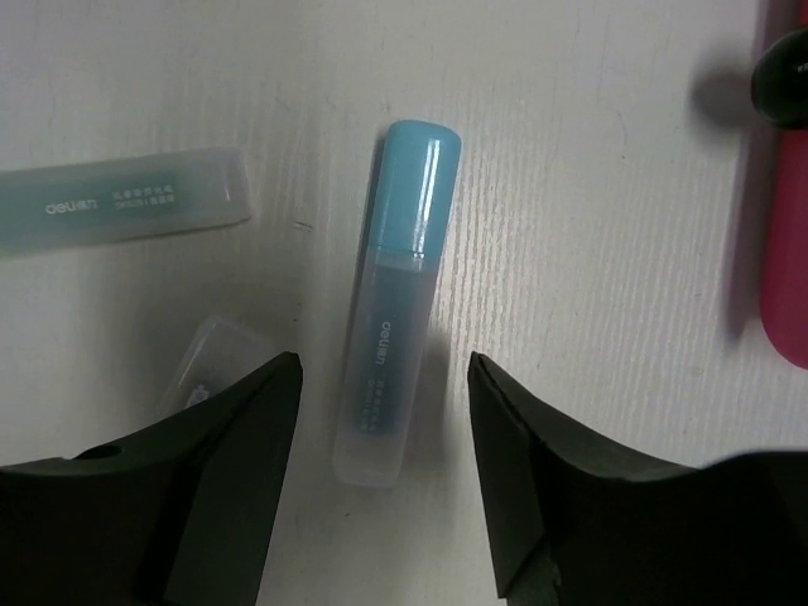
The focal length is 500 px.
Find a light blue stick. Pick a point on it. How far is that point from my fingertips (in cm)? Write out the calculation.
Where the fingertips would meet: at (383, 365), depth: about 14.9 cm
Light blue stick: at (394, 303), depth: about 15.4 cm
Forward = object depth - fingertip depth = 15.4 - 14.9 = 0.5 cm
Right of the fingertips: about 0.3 cm
Down from the fingertips: about -1.9 cm
Total distance = sqrt(forward^2 + right^2 + down^2) = sqrt(0.5^2 + 0.3^2 + (-1.9)^2) = 2.0 cm
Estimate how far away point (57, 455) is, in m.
0.164
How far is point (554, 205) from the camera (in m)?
0.173
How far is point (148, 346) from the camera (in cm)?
16.3
